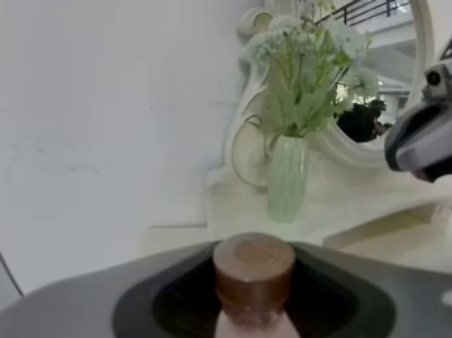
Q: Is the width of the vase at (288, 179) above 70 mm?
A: No
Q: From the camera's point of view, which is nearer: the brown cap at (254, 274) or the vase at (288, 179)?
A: The brown cap.
